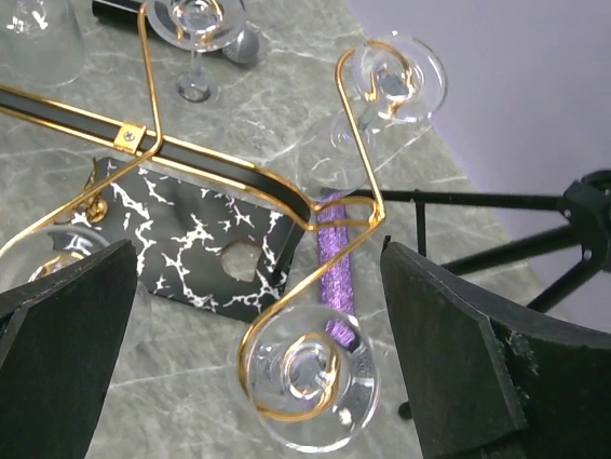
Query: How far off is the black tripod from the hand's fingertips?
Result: 0.265 m
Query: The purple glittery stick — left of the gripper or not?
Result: no
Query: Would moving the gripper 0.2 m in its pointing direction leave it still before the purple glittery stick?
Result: no
